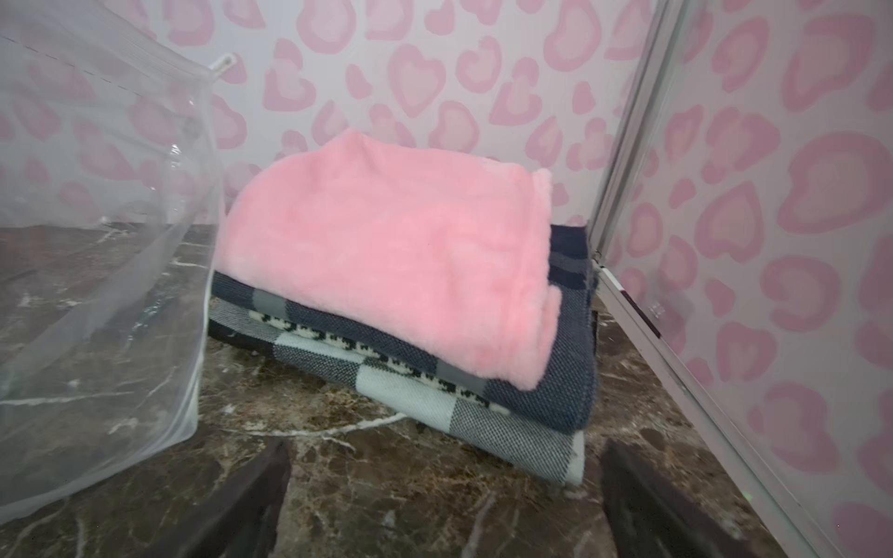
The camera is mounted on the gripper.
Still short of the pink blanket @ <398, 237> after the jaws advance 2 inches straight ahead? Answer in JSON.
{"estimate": true}
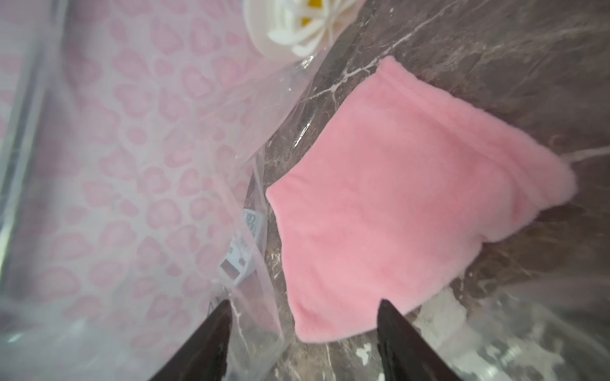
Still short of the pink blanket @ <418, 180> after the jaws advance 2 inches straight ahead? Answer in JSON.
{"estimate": true}
